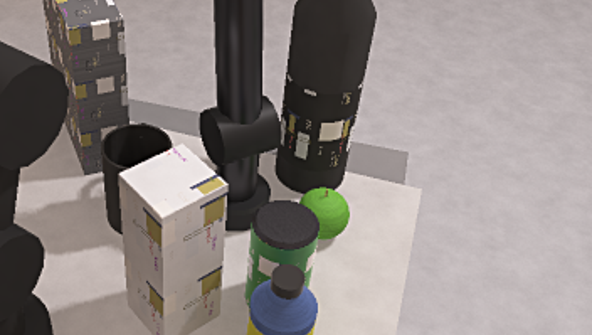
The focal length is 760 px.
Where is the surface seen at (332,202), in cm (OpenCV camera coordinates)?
(3.9, 4.0, 86.6)

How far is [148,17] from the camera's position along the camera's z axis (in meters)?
2.372

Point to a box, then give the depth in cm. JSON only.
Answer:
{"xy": [86, 53], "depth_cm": 81.8}

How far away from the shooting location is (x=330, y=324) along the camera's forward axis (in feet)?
2.652

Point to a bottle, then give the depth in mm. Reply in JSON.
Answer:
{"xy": [325, 73], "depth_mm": 829}

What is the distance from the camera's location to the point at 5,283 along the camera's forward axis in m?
0.620

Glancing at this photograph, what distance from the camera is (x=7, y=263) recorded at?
2.004 ft

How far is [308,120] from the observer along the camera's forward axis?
2.870ft

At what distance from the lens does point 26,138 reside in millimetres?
568

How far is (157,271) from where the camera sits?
68.8 cm

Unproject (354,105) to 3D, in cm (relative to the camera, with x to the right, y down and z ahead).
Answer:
(6.4, -7.0, 87.9)

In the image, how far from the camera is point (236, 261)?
2.809 feet
